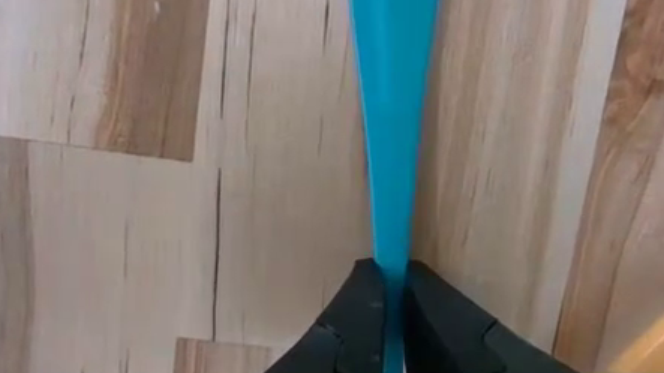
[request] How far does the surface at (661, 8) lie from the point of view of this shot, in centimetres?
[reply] Close to 10.0 cm.
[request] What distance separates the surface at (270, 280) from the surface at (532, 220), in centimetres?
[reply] About 5.9 cm.
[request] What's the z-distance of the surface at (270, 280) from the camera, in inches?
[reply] About 4.2 in from the camera.
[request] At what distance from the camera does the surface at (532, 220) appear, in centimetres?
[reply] Depth: 10.6 cm.
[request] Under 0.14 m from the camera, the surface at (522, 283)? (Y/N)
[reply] Y
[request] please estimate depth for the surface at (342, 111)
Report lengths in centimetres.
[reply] About 10.1 cm.
